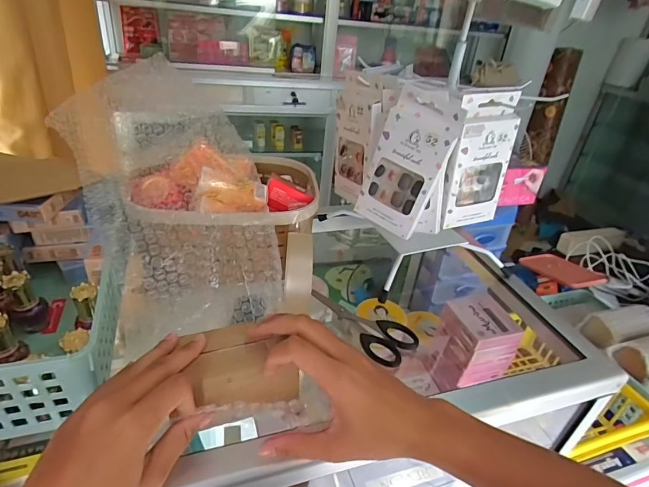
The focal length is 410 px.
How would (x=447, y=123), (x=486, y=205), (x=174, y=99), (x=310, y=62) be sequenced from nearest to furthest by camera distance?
(x=447, y=123), (x=486, y=205), (x=174, y=99), (x=310, y=62)

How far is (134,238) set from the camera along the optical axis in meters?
0.370

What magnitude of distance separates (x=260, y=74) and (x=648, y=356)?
1.638m

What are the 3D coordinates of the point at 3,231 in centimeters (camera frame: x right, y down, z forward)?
(-32.5, -1.2, 41.0)

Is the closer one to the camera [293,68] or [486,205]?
[486,205]

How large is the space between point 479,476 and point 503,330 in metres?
0.279

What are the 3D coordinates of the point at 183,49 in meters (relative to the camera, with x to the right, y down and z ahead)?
(-0.607, -0.836, 1.750)

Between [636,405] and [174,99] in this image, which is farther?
[174,99]

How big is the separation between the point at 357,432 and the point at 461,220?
0.859 feet

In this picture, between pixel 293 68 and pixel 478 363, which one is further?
pixel 293 68

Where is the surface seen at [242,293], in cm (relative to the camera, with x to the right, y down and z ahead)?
(-8.1, 5.0, 40.1)

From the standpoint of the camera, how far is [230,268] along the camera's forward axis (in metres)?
0.402

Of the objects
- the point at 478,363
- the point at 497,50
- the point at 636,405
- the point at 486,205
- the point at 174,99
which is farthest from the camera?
the point at 497,50

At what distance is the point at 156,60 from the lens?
5.503 ft

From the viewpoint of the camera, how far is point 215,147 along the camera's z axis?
0.443m

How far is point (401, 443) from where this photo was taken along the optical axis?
28.7 centimetres

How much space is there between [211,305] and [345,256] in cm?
174.2

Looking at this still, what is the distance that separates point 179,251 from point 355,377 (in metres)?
0.202

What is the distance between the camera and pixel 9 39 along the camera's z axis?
81.6 centimetres

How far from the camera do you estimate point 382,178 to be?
1.390 feet

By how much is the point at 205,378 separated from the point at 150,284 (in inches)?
4.59

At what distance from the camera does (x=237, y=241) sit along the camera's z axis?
403 mm

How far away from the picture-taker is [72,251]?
1.458ft
